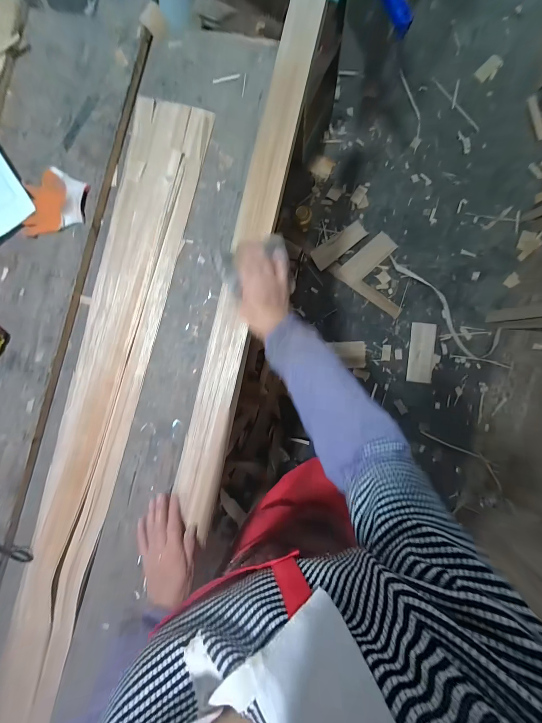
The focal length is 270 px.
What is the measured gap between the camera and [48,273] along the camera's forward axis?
1.709ft

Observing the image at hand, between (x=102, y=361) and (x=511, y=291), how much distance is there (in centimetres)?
162.2

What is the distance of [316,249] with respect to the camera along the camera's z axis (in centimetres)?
132.3

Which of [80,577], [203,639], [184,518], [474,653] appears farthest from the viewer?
[80,577]

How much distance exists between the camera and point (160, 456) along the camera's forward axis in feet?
1.695

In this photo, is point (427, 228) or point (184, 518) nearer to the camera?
point (184, 518)

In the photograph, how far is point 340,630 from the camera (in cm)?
19.0

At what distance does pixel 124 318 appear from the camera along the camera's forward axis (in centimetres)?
51.5

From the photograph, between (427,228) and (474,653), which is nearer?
(474,653)

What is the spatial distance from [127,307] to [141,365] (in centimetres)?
11.5

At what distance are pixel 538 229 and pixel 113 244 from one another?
71.67 inches

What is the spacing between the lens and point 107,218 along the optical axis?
53.1 cm

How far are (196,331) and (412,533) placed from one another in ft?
1.435

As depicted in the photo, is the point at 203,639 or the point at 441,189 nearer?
the point at 203,639

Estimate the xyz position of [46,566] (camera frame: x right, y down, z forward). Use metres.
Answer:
(-0.447, 0.408, 0.531)

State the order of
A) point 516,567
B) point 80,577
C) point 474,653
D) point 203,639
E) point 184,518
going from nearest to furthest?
1. point 474,653
2. point 203,639
3. point 184,518
4. point 80,577
5. point 516,567

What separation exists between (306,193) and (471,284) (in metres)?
0.937

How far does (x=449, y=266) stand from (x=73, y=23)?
1.505 meters

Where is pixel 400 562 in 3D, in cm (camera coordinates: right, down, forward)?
(9.8, 15.2, 20.2)

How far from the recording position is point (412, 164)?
134.0 cm

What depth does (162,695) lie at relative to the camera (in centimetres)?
21.7

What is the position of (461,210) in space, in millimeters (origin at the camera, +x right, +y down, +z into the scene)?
(940, -745, 1315)

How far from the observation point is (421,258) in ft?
4.317
